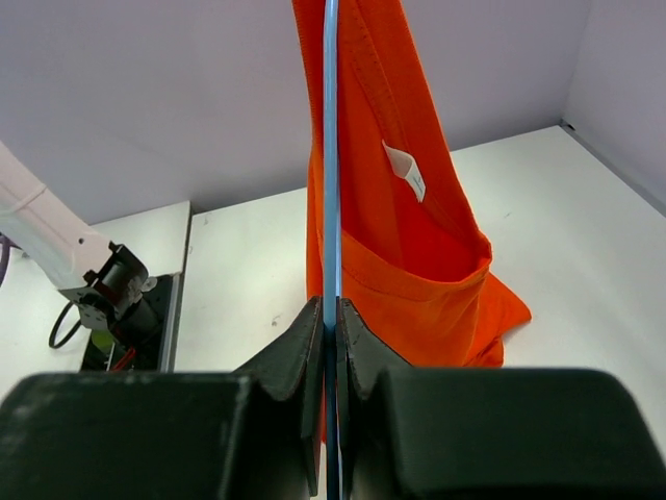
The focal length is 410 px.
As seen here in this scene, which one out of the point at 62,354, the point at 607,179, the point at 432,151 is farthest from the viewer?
the point at 607,179

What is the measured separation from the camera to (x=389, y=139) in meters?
0.200

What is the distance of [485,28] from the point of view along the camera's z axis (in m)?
0.649

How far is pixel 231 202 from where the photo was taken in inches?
31.14

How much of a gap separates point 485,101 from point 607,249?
342 millimetres

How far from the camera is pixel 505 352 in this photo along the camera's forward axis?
467 millimetres

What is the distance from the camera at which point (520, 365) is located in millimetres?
454

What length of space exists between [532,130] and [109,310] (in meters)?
0.786

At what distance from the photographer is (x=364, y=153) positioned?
0.196m

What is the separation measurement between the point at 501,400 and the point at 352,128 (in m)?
0.170

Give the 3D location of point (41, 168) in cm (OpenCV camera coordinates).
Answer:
(-48.4, -13.4, 68.0)

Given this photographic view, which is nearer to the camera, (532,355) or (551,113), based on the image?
(532,355)

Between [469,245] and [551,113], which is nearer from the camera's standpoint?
[469,245]

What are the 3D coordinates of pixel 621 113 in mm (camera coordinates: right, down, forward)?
(460, -213, 638)

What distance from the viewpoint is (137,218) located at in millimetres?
765

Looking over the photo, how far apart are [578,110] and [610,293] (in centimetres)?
40.3

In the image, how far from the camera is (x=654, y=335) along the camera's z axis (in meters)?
0.452

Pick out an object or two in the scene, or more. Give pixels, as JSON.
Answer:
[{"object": "t-shirt", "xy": [405, 271]}, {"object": "blue wire", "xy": [330, 157]}]
